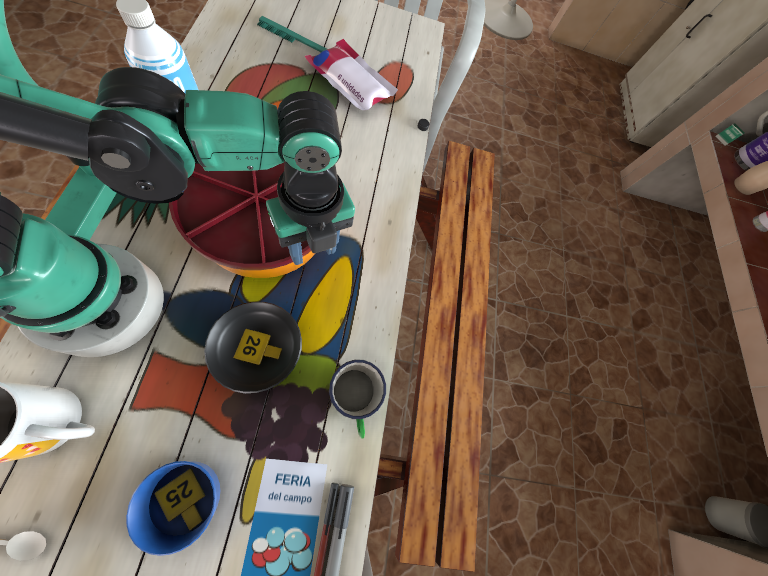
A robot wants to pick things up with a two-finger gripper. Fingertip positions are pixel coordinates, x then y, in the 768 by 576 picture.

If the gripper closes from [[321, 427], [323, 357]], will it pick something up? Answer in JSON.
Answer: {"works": false, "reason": "slips"}

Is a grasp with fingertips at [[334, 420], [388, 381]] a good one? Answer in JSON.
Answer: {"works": true}

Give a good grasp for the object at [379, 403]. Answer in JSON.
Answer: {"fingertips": [[342, 361], [365, 421]]}

